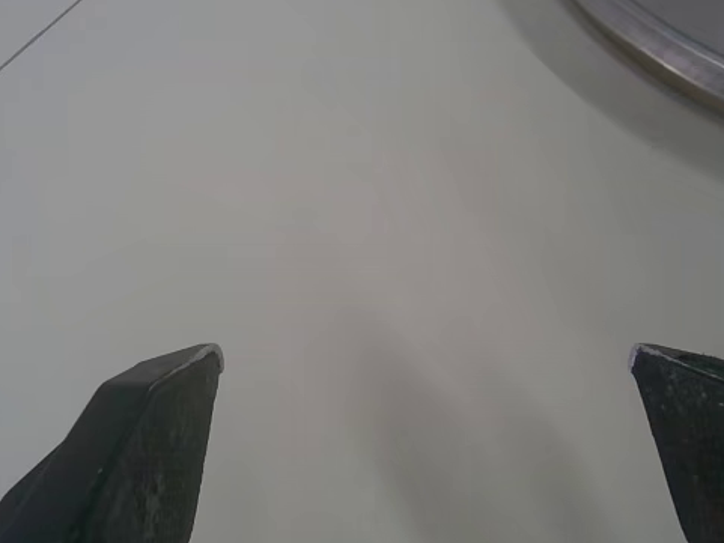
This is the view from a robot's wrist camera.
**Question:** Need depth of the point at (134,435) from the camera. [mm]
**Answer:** 66 mm

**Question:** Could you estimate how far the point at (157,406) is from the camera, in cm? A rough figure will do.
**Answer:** 7 cm

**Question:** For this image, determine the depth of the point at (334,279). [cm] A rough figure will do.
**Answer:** 17 cm

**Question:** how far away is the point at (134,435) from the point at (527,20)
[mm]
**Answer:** 166 mm

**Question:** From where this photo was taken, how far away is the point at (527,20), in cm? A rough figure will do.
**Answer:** 18 cm

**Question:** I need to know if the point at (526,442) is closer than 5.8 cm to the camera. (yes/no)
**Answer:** No

